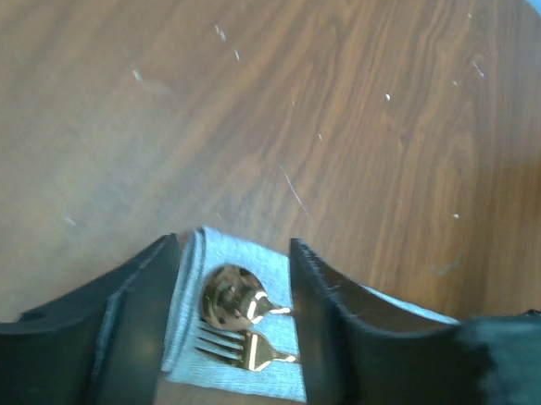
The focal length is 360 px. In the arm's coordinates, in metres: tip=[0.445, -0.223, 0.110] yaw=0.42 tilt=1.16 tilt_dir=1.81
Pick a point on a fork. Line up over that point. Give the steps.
Fork: pixel (249, 349)
Spot straight below the gripper: (186, 259)
Offset right in the picture ≈ 0.043 m
Offset up in the picture ≈ -0.053 m
Picture right, in the arm's axes = (cos(yaw), sin(yaw)) = (cos(0.42), sin(0.42)) = (0.913, 0.408)
Picture up, in the arm's axes = (-sin(yaw), cos(yaw)) = (-0.408, 0.913)
Move = offset right * picture right + offset up * picture up = 0.043 * (0.913, 0.408) + (-0.053) * (-0.408, 0.913) = (0.061, -0.031) m
New position = tip + move = (0.445, -0.223) + (0.061, -0.031) = (0.506, -0.254) m
Distance to move = sqrt(0.061^2 + (-0.031)^2) = 0.068 m
Lined up to begin with (within 0.02 m)? 0.068 >= 0.02, so no
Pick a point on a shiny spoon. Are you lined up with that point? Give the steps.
Shiny spoon: pixel (234, 299)
Spot straight below the gripper: (186, 259)
Offset right in the picture ≈ 0.027 m
Offset up in the picture ≈ -0.023 m
Picture right, in the arm's axes = (cos(yaw), sin(yaw)) = (cos(0.42), sin(0.42)) = (0.913, 0.408)
Picture up, in the arm's axes = (-sin(yaw), cos(yaw)) = (-0.408, 0.913)
Move = offset right * picture right + offset up * picture up = 0.027 * (0.913, 0.408) + (-0.023) * (-0.408, 0.913) = (0.034, -0.010) m
New position = tip + move = (0.445, -0.223) + (0.034, -0.010) = (0.479, -0.233) m
Distance to move = sqrt(0.034^2 + (-0.010)^2) = 0.035 m
Lined up (within 0.02 m)? 0.035 >= 0.02, so no
